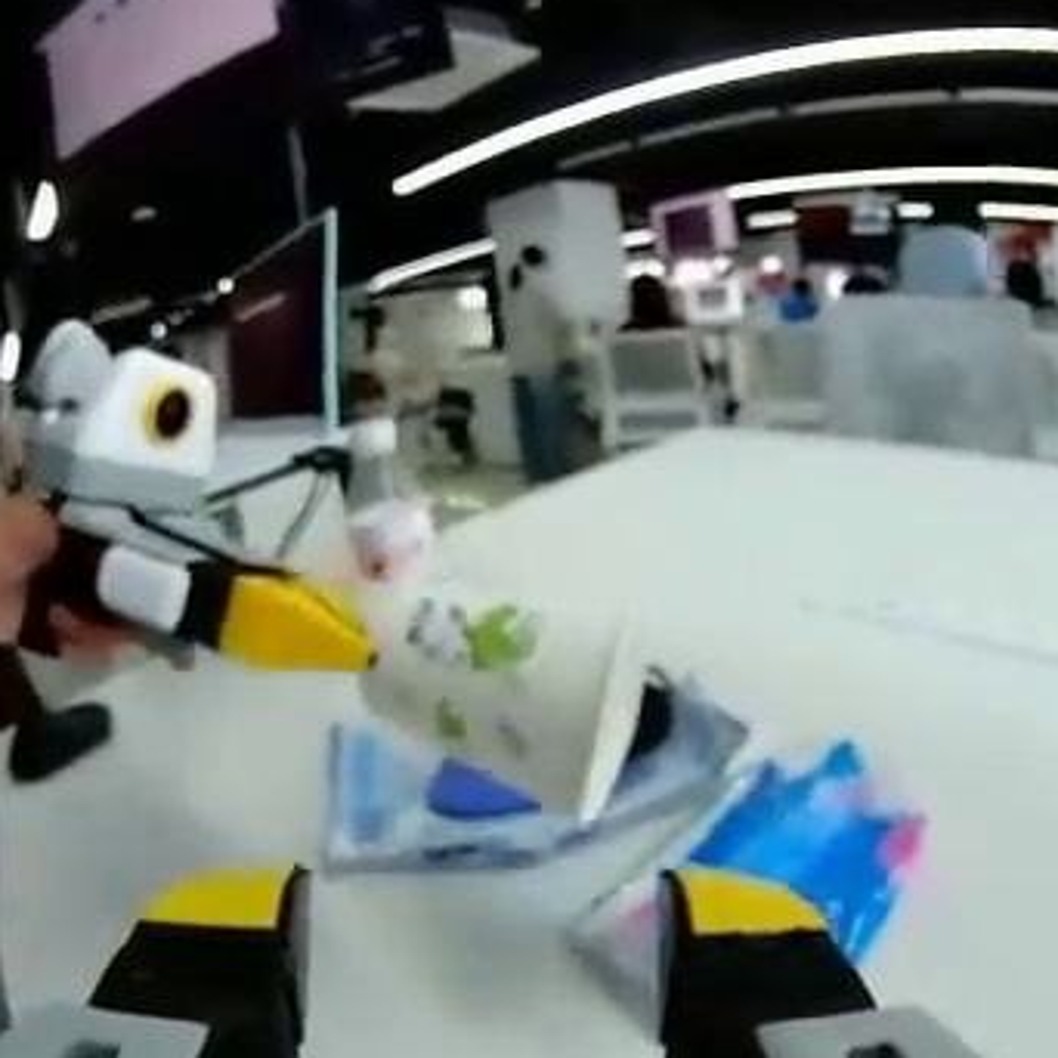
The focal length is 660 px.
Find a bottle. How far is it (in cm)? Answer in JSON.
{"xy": [391, 524], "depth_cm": 46.0}
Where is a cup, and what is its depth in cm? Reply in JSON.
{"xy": [521, 688], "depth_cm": 18.3}
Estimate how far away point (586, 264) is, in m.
4.965
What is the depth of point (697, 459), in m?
0.926
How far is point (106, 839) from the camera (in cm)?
33.3
